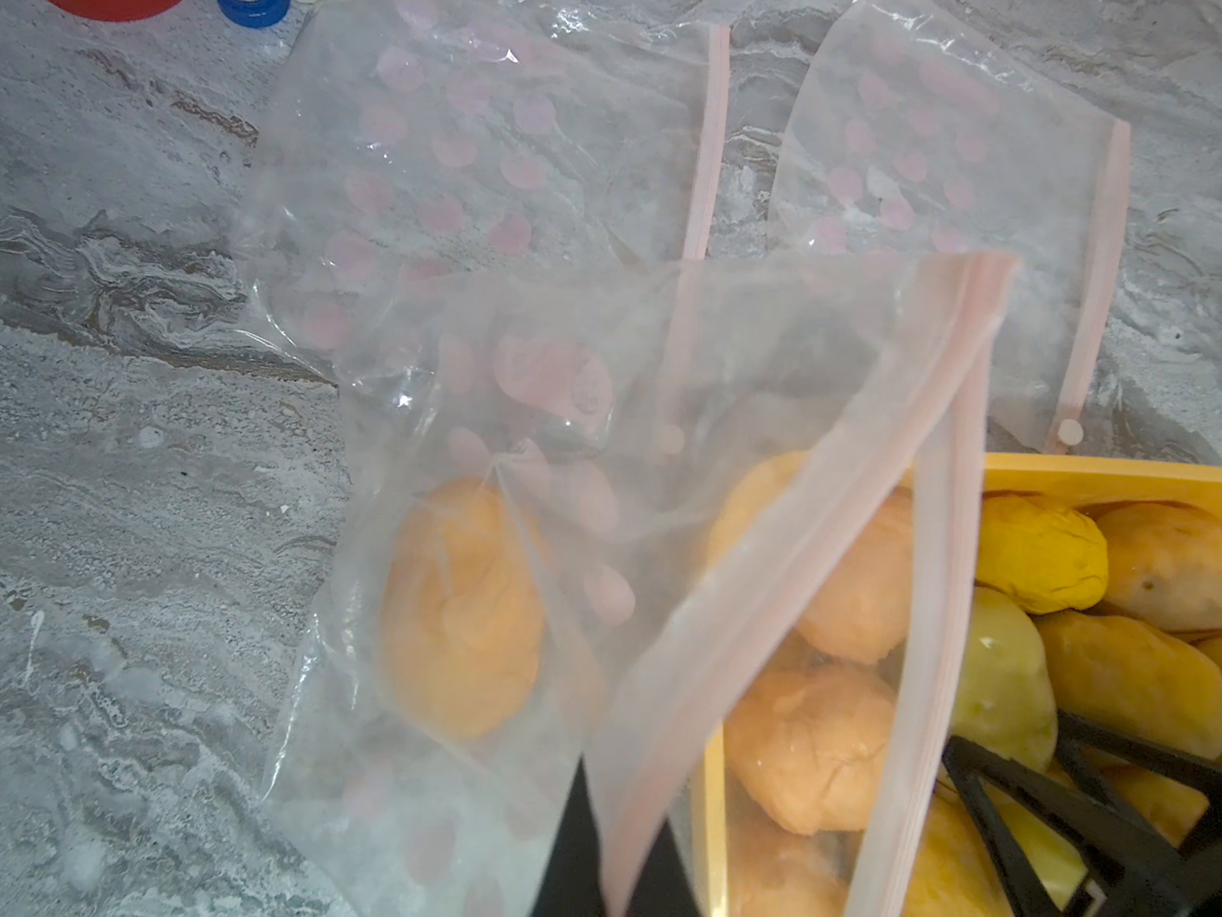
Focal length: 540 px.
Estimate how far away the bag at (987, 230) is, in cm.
34.8
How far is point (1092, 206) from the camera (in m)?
0.368
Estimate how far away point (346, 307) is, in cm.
28.0
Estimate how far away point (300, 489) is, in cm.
26.2
